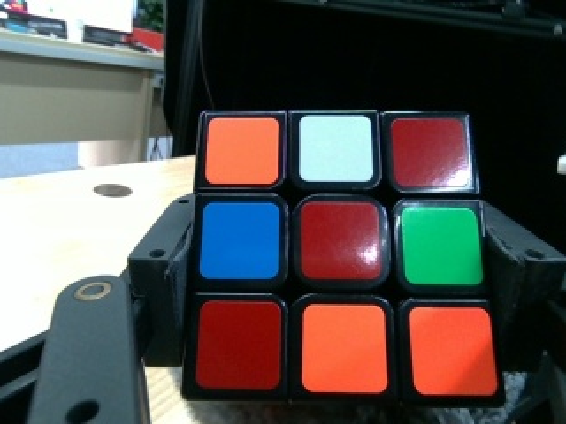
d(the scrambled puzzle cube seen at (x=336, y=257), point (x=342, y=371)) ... 23 mm.
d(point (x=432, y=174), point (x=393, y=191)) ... 10 mm.
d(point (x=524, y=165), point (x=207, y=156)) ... 1191 mm.
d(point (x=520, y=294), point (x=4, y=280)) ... 363 mm.
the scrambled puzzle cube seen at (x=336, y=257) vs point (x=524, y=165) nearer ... The scrambled puzzle cube seen at (x=336, y=257).
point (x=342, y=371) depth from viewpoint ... 75 mm.
